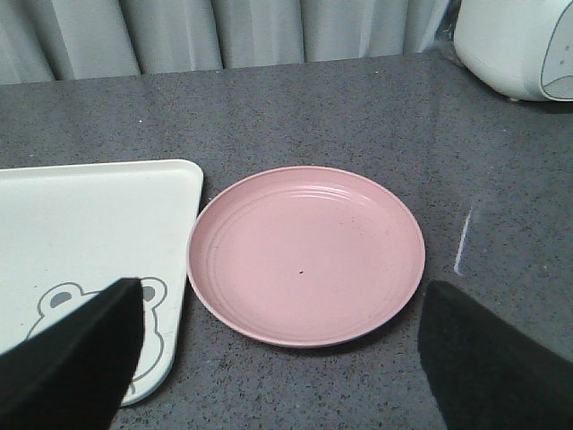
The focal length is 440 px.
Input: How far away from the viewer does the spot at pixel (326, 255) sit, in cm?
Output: Around 38.6 centimetres.
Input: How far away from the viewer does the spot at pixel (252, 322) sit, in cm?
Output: Around 33.3 centimetres.
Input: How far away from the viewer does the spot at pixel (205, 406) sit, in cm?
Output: Around 30.1 centimetres.
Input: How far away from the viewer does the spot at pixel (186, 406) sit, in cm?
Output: Around 30.2 centimetres.
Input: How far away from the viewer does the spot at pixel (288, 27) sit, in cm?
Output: Around 65.4 centimetres.
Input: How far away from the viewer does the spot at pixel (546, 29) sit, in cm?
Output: Around 47.5 centimetres.
